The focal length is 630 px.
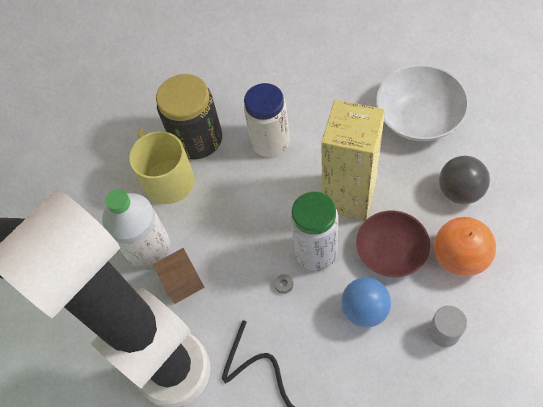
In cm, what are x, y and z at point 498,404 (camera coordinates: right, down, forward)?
(29.3, 25.9, 81.3)

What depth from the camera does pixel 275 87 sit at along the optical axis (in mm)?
929

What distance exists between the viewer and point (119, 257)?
3.135ft

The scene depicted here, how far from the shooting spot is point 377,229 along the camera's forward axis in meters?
0.93

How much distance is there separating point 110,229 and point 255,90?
0.956 feet

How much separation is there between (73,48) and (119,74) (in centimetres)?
11.4

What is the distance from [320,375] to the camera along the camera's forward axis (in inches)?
33.43

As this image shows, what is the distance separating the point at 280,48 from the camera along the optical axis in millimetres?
1116

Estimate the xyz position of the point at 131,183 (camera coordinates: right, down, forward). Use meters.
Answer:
(-0.225, -0.032, 1.014)

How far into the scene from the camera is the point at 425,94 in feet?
3.39

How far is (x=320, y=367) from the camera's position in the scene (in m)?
0.85

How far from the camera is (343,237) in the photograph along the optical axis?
0.94m

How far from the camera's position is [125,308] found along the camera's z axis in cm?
62.1

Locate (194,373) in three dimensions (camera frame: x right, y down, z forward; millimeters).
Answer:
(-102, 224, 830)

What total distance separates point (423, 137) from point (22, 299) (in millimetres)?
647

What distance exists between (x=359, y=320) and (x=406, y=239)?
0.527 ft

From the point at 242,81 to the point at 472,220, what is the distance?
462mm
